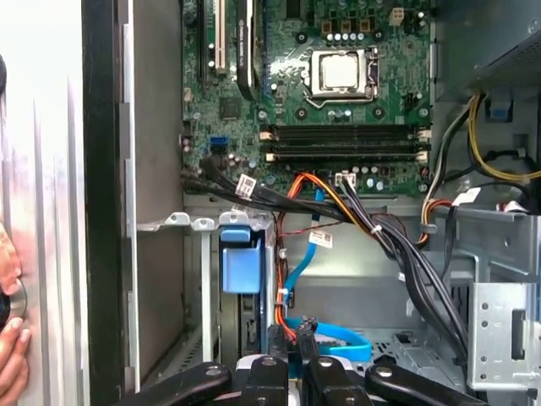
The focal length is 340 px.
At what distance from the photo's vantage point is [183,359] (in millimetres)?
268

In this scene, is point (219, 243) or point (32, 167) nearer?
point (219, 243)

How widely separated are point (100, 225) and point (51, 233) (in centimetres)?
24.0

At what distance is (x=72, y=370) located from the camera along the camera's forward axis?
377 mm

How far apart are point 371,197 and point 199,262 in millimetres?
191

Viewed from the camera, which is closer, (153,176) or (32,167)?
(153,176)

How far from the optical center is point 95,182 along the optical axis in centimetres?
18.4

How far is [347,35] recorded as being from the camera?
322 millimetres

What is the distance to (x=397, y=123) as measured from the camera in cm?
32.1

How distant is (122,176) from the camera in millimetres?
188

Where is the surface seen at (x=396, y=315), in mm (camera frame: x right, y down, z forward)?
(134, 113, 350)

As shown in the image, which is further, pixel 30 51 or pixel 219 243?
pixel 30 51

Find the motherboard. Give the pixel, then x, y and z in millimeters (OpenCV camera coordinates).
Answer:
(338, 94), at (67, -110, 323)

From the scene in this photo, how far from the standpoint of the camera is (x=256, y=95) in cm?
30.6

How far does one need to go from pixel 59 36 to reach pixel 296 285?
37.2cm

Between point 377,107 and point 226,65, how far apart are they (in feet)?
0.50

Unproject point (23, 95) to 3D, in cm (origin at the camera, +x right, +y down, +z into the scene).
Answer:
(-27.2, -12.5, 36.6)

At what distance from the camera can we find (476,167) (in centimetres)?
29.7
